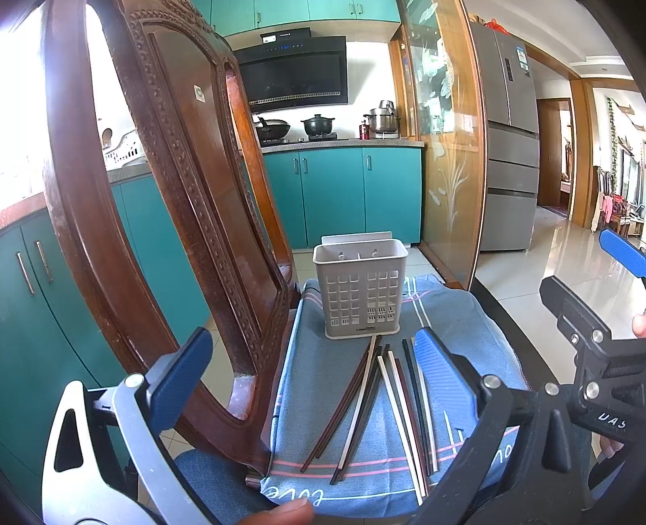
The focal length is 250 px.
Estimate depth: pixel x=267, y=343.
11.4 inches
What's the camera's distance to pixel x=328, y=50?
51.0 inches
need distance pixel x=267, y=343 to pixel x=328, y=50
74.3 inches
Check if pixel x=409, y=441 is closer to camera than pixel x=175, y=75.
No
